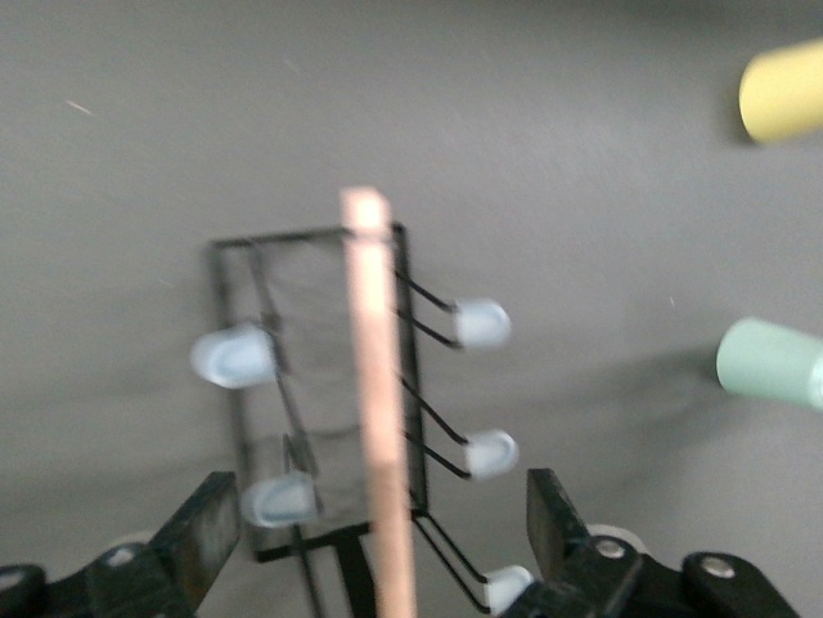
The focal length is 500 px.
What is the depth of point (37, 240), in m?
0.295
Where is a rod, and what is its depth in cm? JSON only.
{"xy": [377, 385], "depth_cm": 23.1}
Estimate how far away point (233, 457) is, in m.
0.348
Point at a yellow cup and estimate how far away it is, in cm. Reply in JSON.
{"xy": [782, 92], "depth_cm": 42.2}
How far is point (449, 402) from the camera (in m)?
0.397
